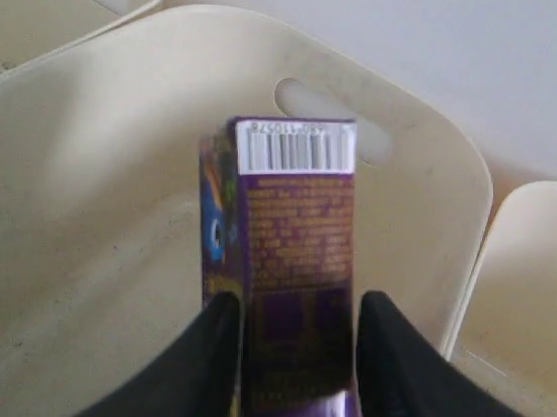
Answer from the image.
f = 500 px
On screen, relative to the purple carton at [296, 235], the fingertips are lower.
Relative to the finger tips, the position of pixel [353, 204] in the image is higher.
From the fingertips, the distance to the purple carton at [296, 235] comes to 2.7 cm.
